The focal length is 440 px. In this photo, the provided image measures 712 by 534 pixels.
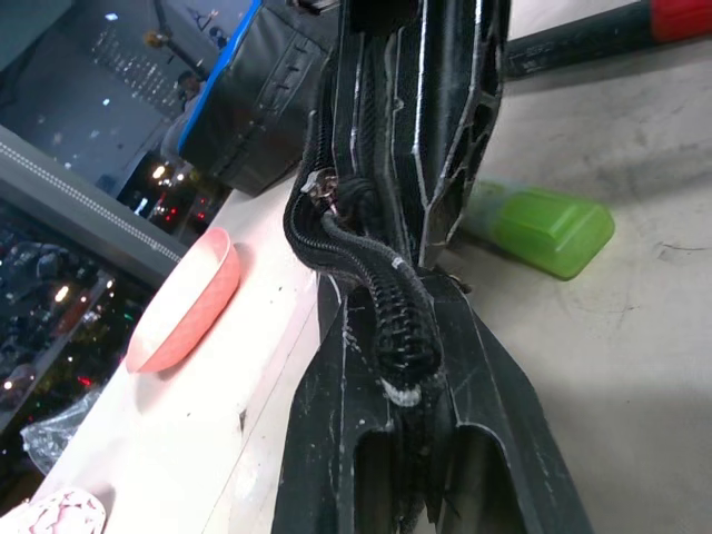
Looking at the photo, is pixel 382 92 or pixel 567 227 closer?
pixel 382 92

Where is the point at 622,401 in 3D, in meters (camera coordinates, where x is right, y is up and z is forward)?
(0.064, -0.031, 0.108)

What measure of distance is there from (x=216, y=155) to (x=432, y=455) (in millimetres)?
465

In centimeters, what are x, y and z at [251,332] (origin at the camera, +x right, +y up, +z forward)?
(-7.5, -4.3, 31.8)

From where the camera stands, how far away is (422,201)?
0.310ft

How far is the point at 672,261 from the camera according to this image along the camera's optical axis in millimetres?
119

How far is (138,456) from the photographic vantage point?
1.097 ft

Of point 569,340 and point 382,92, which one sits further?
point 569,340

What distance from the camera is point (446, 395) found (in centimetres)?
6.0

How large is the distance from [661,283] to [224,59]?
1.342ft

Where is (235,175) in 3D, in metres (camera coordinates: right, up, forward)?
(-0.135, 0.106, 0.493)

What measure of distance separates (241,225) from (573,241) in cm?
42.4

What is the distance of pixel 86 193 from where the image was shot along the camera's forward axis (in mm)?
736

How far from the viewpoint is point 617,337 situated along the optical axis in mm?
118

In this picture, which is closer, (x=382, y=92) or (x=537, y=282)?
(x=382, y=92)

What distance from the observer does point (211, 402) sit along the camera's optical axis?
297mm

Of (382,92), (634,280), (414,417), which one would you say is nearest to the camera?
(414,417)

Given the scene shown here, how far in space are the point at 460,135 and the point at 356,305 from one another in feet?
0.141

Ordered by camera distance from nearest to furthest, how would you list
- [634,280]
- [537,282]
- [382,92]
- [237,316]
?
[382,92], [634,280], [537,282], [237,316]

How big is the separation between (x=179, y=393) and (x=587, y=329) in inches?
12.46

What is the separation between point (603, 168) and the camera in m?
0.157

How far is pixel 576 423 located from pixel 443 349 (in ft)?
0.228

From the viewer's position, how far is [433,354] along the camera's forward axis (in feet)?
0.205
